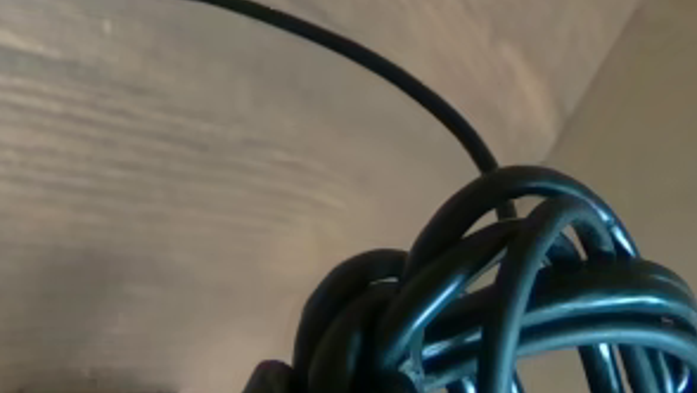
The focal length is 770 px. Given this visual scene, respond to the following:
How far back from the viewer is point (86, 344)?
0.486m

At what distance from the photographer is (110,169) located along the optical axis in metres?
0.425

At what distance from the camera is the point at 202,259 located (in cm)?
52.4

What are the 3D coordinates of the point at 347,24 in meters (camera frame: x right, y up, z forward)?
(-0.001, 0.115, 0.509)

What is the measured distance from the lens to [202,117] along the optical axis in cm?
45.8

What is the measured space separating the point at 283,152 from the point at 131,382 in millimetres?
188

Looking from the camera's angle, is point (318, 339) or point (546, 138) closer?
point (318, 339)

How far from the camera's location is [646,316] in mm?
111

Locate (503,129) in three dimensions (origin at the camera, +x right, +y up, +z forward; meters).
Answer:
(0.155, 0.068, 0.770)

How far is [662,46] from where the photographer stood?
843 millimetres

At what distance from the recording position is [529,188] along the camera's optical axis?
112 millimetres

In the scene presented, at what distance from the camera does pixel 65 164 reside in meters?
0.401

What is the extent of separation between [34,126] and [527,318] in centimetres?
33.0

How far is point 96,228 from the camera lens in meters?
0.441

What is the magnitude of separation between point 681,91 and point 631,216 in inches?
5.78

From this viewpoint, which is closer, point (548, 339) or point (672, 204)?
point (548, 339)

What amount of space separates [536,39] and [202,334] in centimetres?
40.9

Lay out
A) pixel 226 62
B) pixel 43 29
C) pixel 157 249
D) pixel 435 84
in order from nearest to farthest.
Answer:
pixel 43 29
pixel 226 62
pixel 157 249
pixel 435 84

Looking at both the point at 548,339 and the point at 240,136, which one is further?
the point at 240,136

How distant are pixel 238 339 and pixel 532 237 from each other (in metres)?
0.528

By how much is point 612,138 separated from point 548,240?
0.800 m

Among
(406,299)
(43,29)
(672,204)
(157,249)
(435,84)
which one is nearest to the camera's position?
(406,299)

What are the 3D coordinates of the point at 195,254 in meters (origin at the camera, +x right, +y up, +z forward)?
(-0.102, -0.038, 0.517)
